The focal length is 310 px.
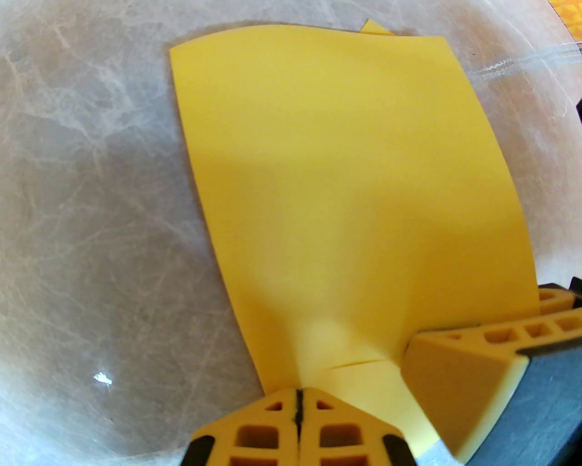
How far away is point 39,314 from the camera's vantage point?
0.062 meters

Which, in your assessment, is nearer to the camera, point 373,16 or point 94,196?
point 94,196

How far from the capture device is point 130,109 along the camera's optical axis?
6.6 centimetres

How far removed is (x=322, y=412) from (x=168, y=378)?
0.149 feet

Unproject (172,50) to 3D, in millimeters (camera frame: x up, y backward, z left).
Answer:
(54, -67, 33)

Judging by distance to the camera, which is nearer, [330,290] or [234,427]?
[234,427]

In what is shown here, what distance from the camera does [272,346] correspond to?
0.287 ft

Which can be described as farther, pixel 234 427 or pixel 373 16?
pixel 373 16

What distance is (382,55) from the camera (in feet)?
0.288

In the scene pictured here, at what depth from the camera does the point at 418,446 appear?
0.118m

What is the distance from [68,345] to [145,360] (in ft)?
0.082

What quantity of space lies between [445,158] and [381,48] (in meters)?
0.048

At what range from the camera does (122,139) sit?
0.219 feet

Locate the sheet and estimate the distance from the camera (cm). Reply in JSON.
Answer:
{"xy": [345, 182], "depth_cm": 8.7}

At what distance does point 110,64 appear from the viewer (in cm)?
6.1

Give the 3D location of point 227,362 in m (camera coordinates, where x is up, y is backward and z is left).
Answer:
(-0.035, -0.084, 0.019)

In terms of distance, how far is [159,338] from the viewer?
77mm

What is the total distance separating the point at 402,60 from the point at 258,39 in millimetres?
55
